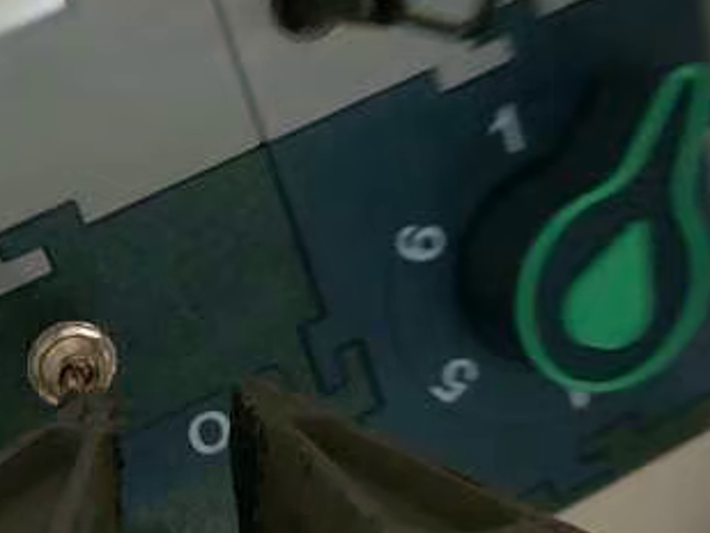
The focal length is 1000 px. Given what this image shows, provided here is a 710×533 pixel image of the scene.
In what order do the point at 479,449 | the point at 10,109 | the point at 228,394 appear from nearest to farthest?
the point at 10,109, the point at 228,394, the point at 479,449

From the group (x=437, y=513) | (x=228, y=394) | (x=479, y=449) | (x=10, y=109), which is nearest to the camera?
(x=437, y=513)

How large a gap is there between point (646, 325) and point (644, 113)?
0.134 feet

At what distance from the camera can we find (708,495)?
0.388 metres

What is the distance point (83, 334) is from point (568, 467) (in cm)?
11.9

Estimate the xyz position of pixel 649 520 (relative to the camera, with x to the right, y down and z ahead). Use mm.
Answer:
(98, 88, 379)

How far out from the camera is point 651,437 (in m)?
0.251

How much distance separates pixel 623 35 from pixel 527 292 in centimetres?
5.9

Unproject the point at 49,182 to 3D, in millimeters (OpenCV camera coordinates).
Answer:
(-54, -15, 170)

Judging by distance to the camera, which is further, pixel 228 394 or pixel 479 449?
pixel 479 449

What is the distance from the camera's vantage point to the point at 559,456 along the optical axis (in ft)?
0.786

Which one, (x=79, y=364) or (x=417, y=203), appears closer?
(x=79, y=364)

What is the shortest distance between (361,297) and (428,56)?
0.048 meters

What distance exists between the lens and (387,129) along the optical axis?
0.198m

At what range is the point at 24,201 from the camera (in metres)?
0.169

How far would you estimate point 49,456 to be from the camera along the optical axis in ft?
0.346

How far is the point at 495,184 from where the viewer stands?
212 mm

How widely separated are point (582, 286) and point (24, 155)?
0.351ft

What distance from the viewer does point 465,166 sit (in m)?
0.208

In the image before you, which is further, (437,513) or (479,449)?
(479,449)

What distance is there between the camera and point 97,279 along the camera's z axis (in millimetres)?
179

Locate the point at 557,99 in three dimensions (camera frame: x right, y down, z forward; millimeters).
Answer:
(39, -33, 214)

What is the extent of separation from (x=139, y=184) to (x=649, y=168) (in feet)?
0.312
